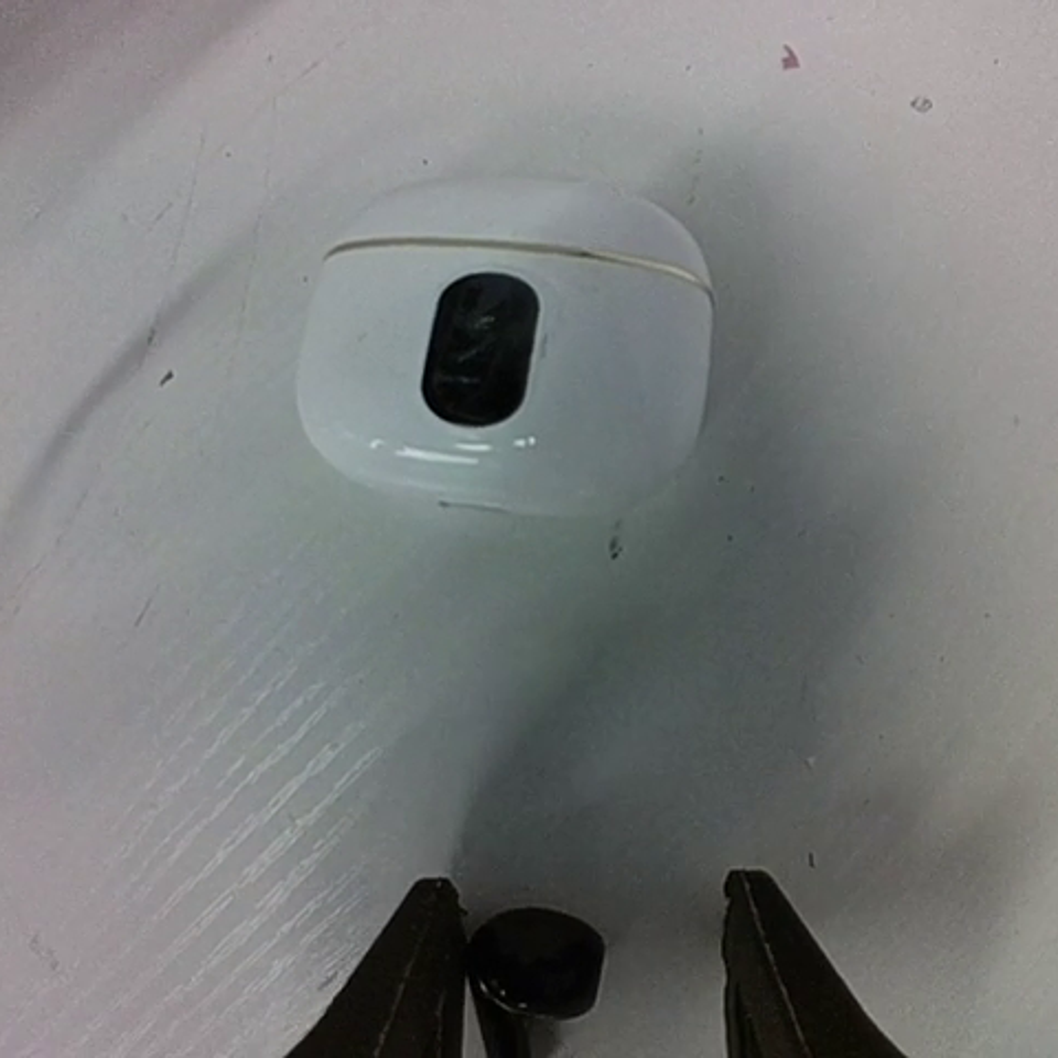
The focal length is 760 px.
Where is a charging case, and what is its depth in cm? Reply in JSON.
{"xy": [510, 331], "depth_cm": 8.6}
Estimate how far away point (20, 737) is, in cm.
10.1
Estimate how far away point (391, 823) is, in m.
0.099
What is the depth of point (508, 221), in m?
0.090
